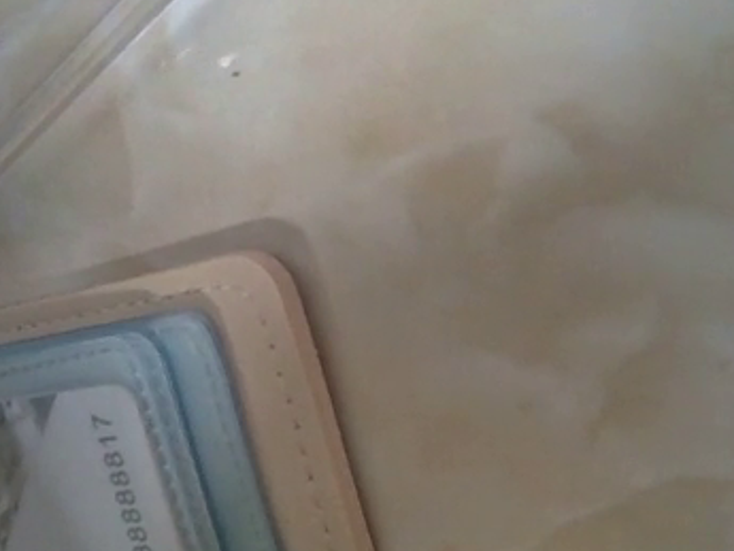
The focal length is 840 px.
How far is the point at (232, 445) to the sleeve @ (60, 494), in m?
Roughly 0.024 m
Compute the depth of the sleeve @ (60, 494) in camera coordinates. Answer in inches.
Roughly 3.7 in
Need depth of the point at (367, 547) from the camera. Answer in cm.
Roughly 8.7 cm
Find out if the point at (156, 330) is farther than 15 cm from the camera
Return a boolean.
False
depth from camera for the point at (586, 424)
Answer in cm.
Roughly 7.4 cm
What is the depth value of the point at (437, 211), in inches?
Roughly 3.0 in
